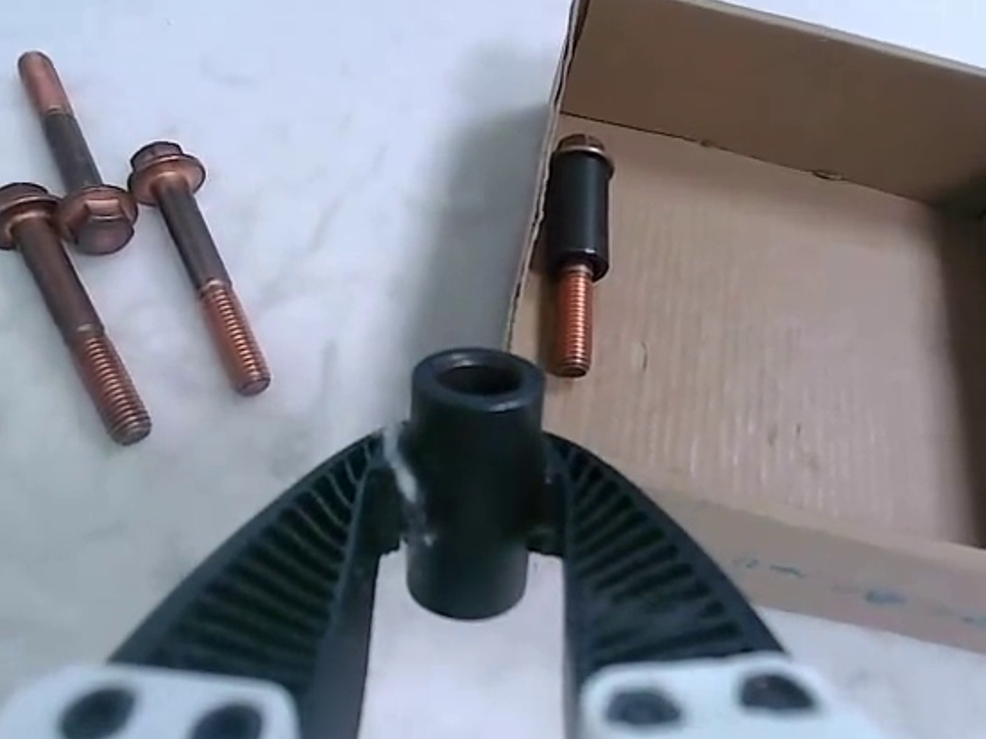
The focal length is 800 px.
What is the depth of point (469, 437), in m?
0.111
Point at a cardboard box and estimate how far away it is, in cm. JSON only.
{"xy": [806, 67], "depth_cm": 23.8}
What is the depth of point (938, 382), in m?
0.247
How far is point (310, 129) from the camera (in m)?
0.259
